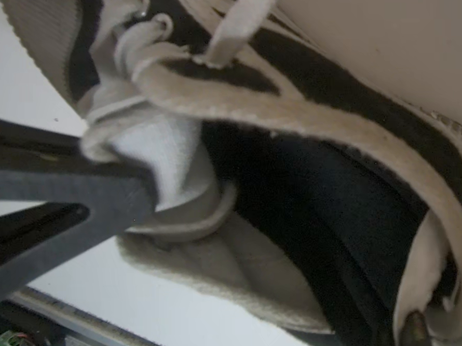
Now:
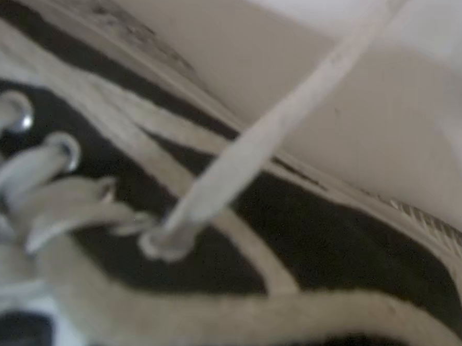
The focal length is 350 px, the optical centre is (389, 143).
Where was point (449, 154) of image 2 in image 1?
out of view
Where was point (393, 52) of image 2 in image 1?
out of view
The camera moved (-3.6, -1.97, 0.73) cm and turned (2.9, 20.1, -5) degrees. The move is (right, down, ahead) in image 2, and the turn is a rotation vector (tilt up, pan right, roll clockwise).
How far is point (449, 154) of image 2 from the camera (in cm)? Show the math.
Match in image 1: out of view, so can't triangulate
Estimated depth: about 14.5 cm
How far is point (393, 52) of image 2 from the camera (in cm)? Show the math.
Match in image 1: out of view, so can't triangulate
Estimated depth: about 13.3 cm
